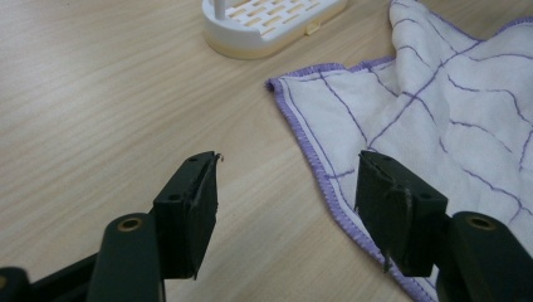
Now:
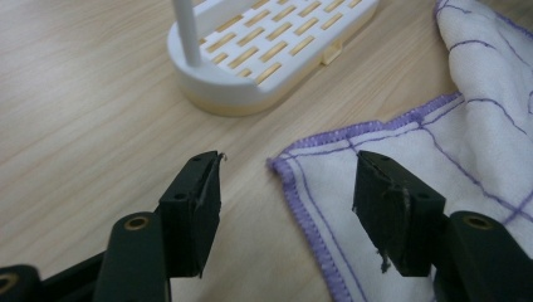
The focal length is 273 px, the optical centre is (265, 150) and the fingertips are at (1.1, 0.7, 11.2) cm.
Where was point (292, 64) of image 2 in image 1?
[284, 28]
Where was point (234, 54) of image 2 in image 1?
[245, 20]
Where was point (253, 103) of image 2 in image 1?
[257, 49]
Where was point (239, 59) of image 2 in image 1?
[248, 23]
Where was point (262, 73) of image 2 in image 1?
[263, 32]
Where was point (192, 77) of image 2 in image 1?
[219, 25]
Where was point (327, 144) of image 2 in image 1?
[306, 75]
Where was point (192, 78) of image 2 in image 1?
[218, 26]
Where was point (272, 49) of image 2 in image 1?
[271, 20]
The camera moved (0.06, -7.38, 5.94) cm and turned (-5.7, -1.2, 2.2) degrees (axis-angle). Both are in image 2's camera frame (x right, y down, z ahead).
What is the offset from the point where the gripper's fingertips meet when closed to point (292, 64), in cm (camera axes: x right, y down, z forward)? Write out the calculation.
Match in image 1: (284, 28)
Lens distortion: small
With the camera's turn undone = (284, 28) rotated by (5.7, 1.2, -2.2) degrees = (285, -7)
Disparity in y = -7 - 64 = -71 px
Pixels from centre = -7 - 150 = -157 px
Depth = (focal length * move down - pixels from centre * move ahead) / disparity = (273 * (-7.38) - (-157) * 5.94) / (-71) = (-2014.74 - (-932.58)) / (-71) = -1082.16 / (-71) = 15.2 cm
Right of the camera = (x - centre x) * depth / focal length = (292 - 265) * 15.2 / 273 = 1.5 cm
Down from the camera = (y - centre y) * depth / focal length = (64 - 150) * 15.2 / 273 = -4.8 cm
Offset = (right, down, depth) - fingertips = (1.5, -4.8, 15.2) - (1.1, 0.7, 11.2) = (0.4, -5.5, 4.0) cm
Would closing now pinch that exact spot? no
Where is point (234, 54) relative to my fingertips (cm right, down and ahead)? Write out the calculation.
Match in image 1: (245, 20)
Lens distortion: small
With the camera's turn undone = (245, 20) rotated by (5.7, 1.2, -2.2) degrees = (244, -14)
Disparity in y = -14 - 54 = -68 px
Pixels from centre = -14 - 150 = -164 px
Depth = (focal length * move down - pixels from centre * move ahead) / disparity = (273 * (-7.38) - (-164) * 5.94) / (-68) = (-2014.74 - (-974.16)) / (-68) = -1040.58 / (-68) = 15.3 cm
Right of the camera = (x - centre x) * depth / focal length = (234 - 265) * 15.3 / 273 = -1.7 cm
Down from the camera = (y - centre y) * depth / focal length = (54 - 150) * 15.3 / 273 = -5.4 cm
Offset = (right, down, depth) - fingertips = (-1.7, -5.4, 15.3) - (1.1, 0.7, 11.2) = (-2.8, -6.1, 4.1) cm
Would closing now pinch that exact spot? no
